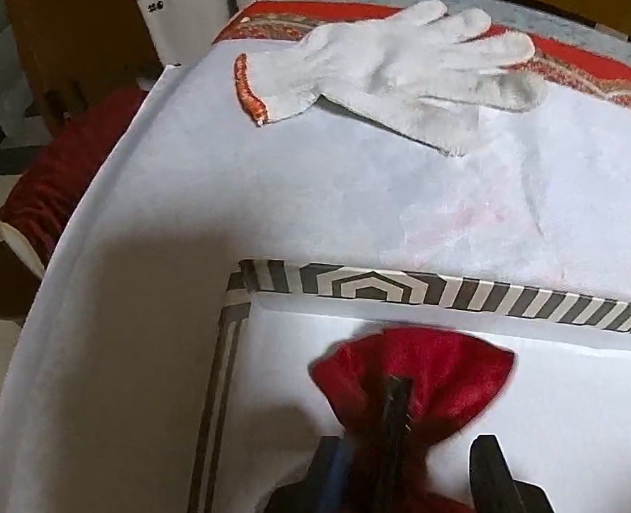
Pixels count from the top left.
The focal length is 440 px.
How far apart are the striped-rim tray at column 482, row 295 and the shiny red pouch at column 411, row 399 in real space, point to point, in inches? -> about 1.6 inches
What's the depth of the striped-rim tray at column 482, row 295 in this frame, in inches? -> about 5.4 inches
Along the viewing direction, how far away is the surface at column 328, row 123, in inches? -> about 9.0 inches
Camera distance of the white work glove at column 404, row 62, in inches? -> about 9.6 inches
So how far is the surface at column 360, row 111 from the white work glove at column 404, row 62, in inches? -> about 2.1 inches
Please estimate how far the surface at column 395, row 318 lies from the surface at column 543, row 242. (Unit: inches) -> about 3.4 inches
I need to know which is nearer the camera, the shiny red pouch at column 411, row 399 or the surface at column 395, row 318. -> the shiny red pouch at column 411, row 399
Depth-wise, which is further back, the surface at column 556, row 28 or the surface at column 196, row 152? -> the surface at column 556, row 28
